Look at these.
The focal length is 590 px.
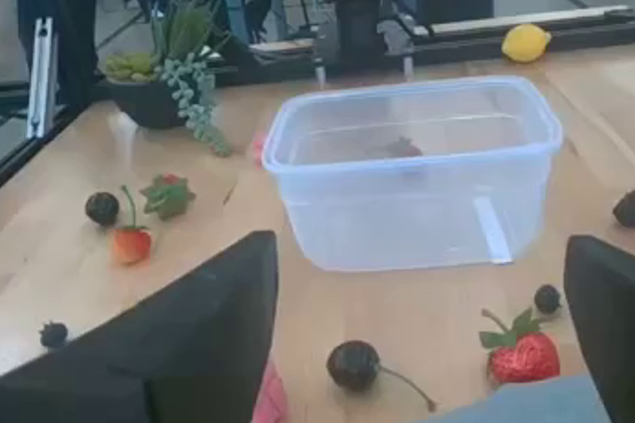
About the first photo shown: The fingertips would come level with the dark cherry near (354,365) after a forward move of 5.4 in.
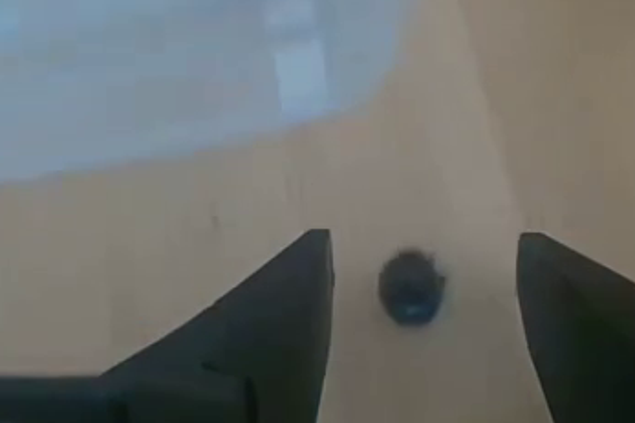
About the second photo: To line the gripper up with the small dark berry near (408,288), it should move 0.1 in to the left and 0.3 in down.
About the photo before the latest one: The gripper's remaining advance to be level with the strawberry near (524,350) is 5.0 in.
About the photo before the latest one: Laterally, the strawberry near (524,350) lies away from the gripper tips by 2.3 in to the right.
